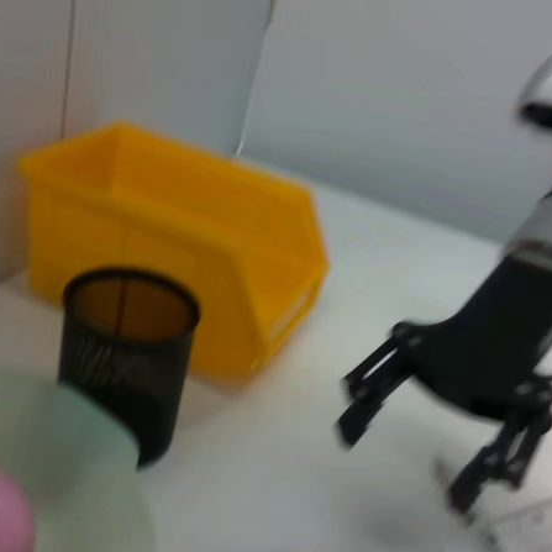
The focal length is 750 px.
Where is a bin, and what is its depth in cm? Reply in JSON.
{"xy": [178, 235], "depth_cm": 50.8}
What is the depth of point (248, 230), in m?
0.627
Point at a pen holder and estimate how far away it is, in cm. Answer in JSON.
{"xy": [126, 359], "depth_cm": 41.7}
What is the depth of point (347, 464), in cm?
50.7
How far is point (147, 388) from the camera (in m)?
0.434
